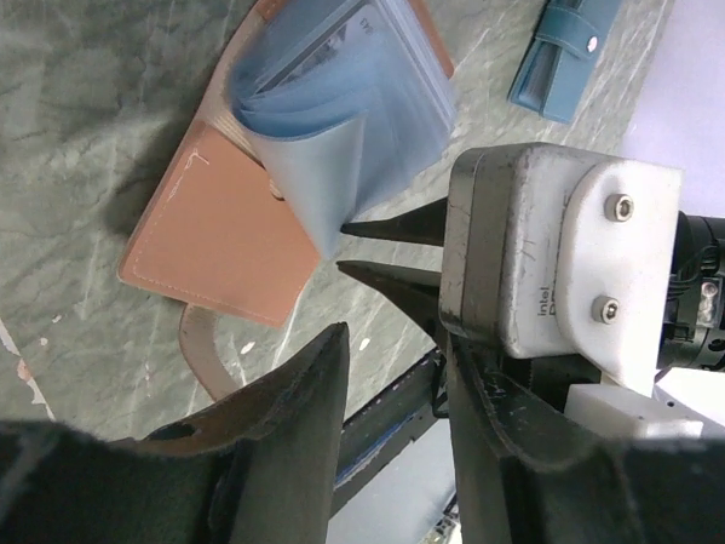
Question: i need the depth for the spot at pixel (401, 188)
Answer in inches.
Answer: 10.6 in

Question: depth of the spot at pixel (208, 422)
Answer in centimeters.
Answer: 8.3 cm

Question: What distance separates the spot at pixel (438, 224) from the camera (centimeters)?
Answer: 19.6 cm

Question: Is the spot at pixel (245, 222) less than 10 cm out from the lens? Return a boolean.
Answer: false

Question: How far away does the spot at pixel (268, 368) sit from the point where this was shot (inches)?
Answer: 11.5 in

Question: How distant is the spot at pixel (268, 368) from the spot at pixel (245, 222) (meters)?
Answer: 0.107 m

